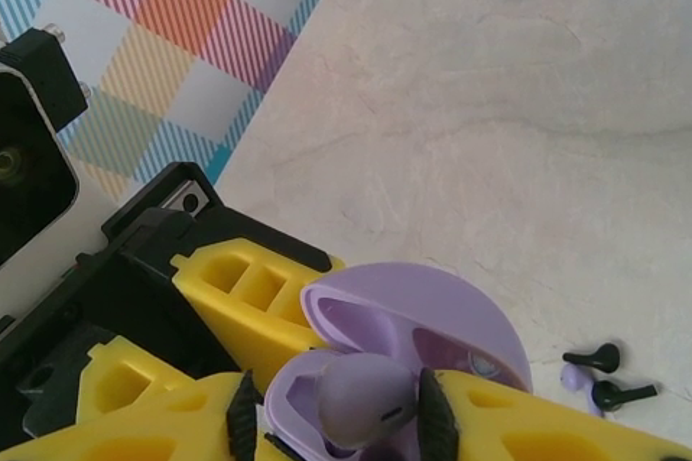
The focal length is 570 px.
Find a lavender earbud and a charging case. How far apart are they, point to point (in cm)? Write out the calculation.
Lavender earbud: pixel (367, 393), depth ≈ 8.8 cm
Charging case: pixel (412, 314), depth ≈ 9.8 cm
Difference in the image plane ≈ 1.3 cm
Depth difference = 9.8 − 8.8 = 1.0 cm
Distance = √(difference in the image plane² + depth difference²) = √(1.3² + 1.0²) = 1.6 cm
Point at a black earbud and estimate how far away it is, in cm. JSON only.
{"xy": [608, 395], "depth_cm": 30.6}
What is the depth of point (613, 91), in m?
0.372
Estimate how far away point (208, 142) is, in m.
0.748
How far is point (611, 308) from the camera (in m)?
0.328
